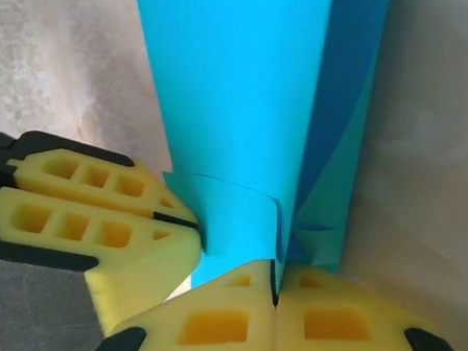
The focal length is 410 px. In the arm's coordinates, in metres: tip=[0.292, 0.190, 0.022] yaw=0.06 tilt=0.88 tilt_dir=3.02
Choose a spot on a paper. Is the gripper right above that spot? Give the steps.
Paper: at (243, 29)
Where the gripper would land: (317, 260)
Offset right in the picture ~ -0.021 m
Offset up in the picture ~ 0.054 m
Picture right, in the arm's axes = (cos(yaw), sin(yaw)) = (cos(0.06), sin(0.06)) = (0.998, 0.060)
Picture up, in the arm's axes = (-sin(yaw), cos(yaw)) = (-0.060, 0.998)
Move = offset right * picture right + offset up * picture up = -0.021 * (0.998, 0.060) + 0.054 * (-0.060, 0.998) = (-0.024, 0.053) m
Goal = tip + move = (0.292, 0.190) + (-0.024, 0.053) = (0.268, 0.243) m
Distance to move = sqrt((-0.024)**2 + 0.053**2) = 0.058 m
Lined up (within 0.02 m)? 0.058 >= 0.02, so no
